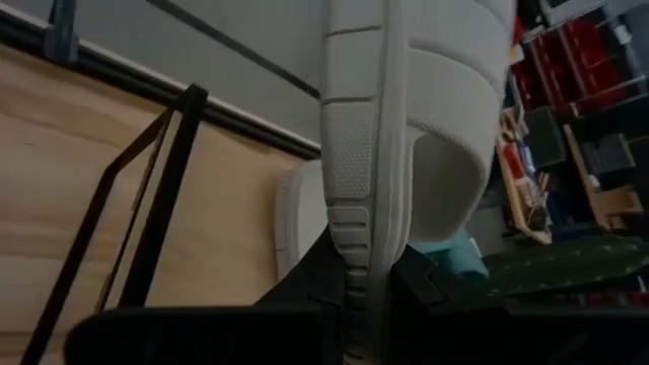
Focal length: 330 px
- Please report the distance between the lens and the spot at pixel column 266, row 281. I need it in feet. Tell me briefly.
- It's roughly 0.8ft from the lens.
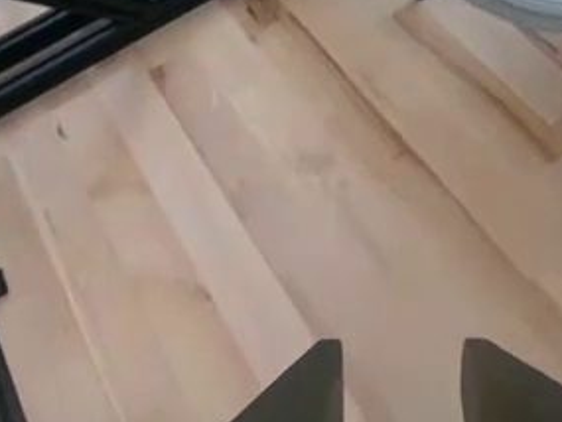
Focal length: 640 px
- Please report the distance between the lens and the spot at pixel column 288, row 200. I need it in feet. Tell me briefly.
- It's roughly 1.6ft from the lens.
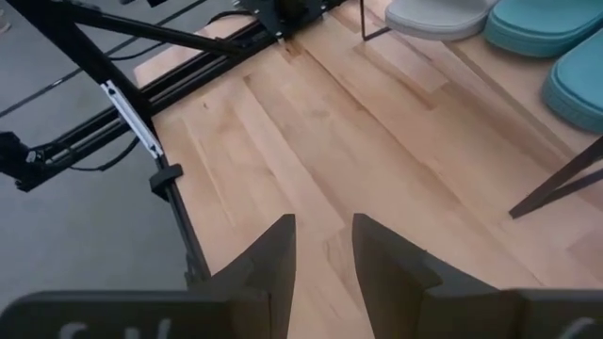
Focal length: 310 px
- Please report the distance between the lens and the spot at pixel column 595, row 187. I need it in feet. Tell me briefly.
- It's roughly 1.2ft from the lens.
